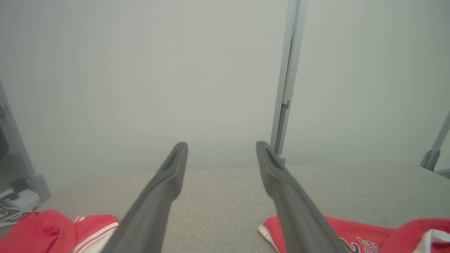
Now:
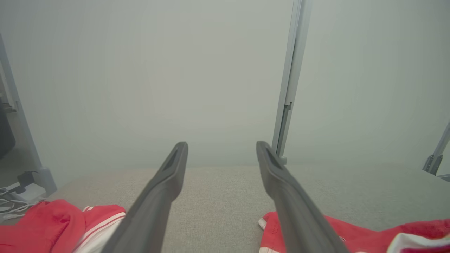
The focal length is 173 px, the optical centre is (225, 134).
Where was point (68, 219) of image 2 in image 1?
[57, 232]
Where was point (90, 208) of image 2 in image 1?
[81, 218]
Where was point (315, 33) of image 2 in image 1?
[312, 30]
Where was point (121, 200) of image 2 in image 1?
[114, 208]
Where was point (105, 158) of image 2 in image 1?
[100, 162]
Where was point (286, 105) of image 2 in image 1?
[283, 104]
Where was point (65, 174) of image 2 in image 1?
[59, 180]
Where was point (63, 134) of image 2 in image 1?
[56, 138]
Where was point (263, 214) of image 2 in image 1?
[263, 220]
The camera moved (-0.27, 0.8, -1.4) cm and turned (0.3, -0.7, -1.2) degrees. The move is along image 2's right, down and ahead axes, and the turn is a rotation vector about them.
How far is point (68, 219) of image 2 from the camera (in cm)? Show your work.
Match in image 1: (57, 232)
Lens distortion: too large to triangulate
Depth by eye: about 25.2 cm
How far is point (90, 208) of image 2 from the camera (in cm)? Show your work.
Match in image 1: (81, 218)
Lens distortion: too large to triangulate
Depth by eye: about 30.0 cm
